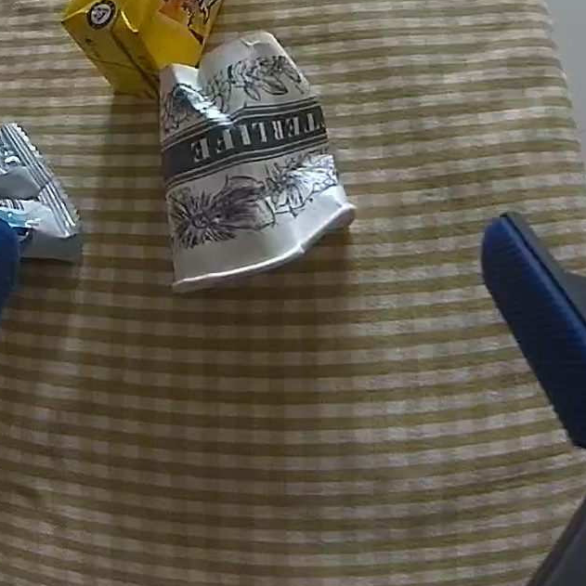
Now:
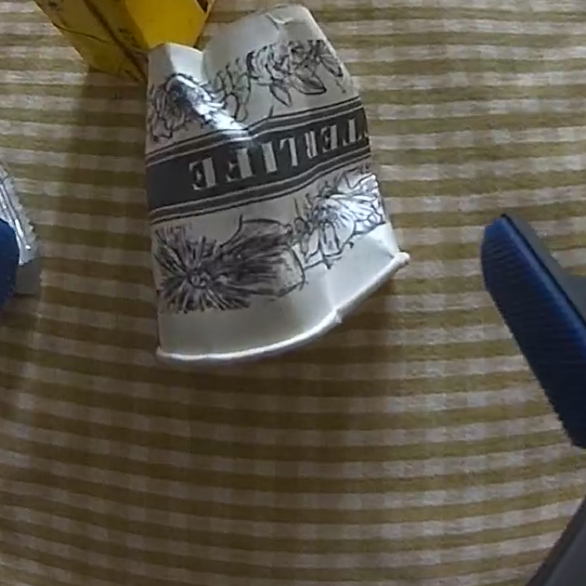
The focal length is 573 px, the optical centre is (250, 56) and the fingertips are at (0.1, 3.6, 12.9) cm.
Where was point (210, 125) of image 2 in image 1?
[204, 116]
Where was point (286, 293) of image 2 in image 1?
[261, 228]
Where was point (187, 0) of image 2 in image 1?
[186, 35]
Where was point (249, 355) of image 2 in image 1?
[237, 274]
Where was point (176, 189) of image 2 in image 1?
[183, 163]
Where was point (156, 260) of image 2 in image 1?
[171, 216]
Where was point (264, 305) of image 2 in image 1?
[245, 236]
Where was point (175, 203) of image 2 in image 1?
[182, 172]
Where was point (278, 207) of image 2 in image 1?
[252, 168]
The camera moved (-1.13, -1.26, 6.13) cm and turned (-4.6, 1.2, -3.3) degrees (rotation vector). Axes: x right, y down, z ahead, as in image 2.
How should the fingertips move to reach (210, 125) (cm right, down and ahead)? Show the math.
Match in image 1: (204, 116)
Lens distortion: small
With the camera's turn undone = (204, 116) rotated by (4.6, -1.2, 3.3) degrees = (190, 67)
Parallax in y = 67 - 125 = -58 px
Pixels from centre = 67 - 56 = 11 px
Depth = (focal length * move down - pixels from centre * move ahead) / parallax = (573 * (-1.26) - 11 * 6.13) / (-58) = (-721.98 - 67.43) / (-58) = -789.41 / (-58) = 13.6 cm
Right of the camera = (x - centre x) * depth / focal length = (210 - 250) * 13.6 / 573 = -0.9 cm
Down from the camera = (y - centre y) * depth / focal length = (125 - 56) * 13.6 / 573 = 1.6 cm
Offset = (right, down, depth) - fingertips = (-0.9, 1.6, 13.6) - (0.1, 3.6, 12.9) = (-1.0, -2.0, 0.7) cm
Between the fingers? maybe
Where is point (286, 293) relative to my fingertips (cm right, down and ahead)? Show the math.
Match in image 1: (261, 228)
Lens distortion: large, but it mostly cancels out here
With the camera's turn undone = (261, 228) rotated by (4.6, -1.2, 3.3) degrees = (240, 179)
Parallax in y = 179 - 293 = -114 px
Pixels from centre = 179 - 56 = 123 px
Depth = (focal length * move down - pixels from centre * move ahead) / parallax = (573 * (-1.26) - 123 * 6.13) / (-114) = (-721.98 - 753.99) / (-114) = -1475.97 / (-114) = 12.9 cm
Right of the camera ≈ 0.9 cm
Down from the camera ≈ 5.7 cm
Offset = (right, down, depth) - fingertips = (0.9, 5.7, 12.9) - (0.1, 3.6, 12.9) = (0.8, 2.1, 0.0) cm
Between the fingers? no
